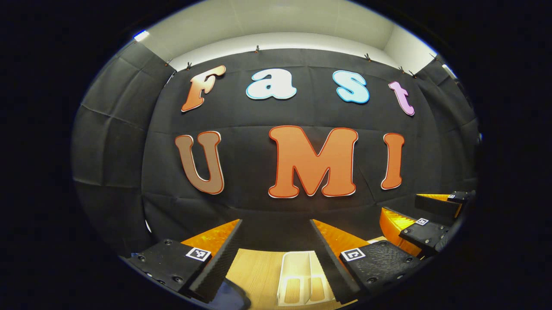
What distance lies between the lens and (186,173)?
57.0 centimetres

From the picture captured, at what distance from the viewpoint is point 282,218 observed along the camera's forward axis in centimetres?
53.7

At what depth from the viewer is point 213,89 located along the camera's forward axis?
1.858 ft

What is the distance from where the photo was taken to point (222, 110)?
546 mm

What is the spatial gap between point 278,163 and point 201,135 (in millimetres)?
335

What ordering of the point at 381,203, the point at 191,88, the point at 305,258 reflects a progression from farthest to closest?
1. the point at 191,88
2. the point at 381,203
3. the point at 305,258

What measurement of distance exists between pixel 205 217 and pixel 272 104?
0.69m

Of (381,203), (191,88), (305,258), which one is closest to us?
(305,258)

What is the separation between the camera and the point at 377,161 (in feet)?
1.59

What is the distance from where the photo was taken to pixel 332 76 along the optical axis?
513 millimetres

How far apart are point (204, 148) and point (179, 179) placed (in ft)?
0.90

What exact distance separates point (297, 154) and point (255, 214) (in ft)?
1.12

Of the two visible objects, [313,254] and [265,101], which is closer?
[313,254]

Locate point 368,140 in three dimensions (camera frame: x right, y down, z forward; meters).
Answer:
(0.400, -0.089, 0.488)

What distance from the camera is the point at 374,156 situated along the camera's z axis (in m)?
0.49

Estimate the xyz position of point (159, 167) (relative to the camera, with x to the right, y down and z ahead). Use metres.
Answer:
(-0.615, 0.054, 0.537)

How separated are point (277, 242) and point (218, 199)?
368mm

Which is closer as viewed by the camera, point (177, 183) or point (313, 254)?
point (313, 254)

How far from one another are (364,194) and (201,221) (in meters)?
0.82

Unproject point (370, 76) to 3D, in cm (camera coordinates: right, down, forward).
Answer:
(51.5, -50.6, 48.3)

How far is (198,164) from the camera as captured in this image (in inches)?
21.88

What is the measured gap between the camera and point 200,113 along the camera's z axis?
0.56 meters

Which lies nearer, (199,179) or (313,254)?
(313,254)
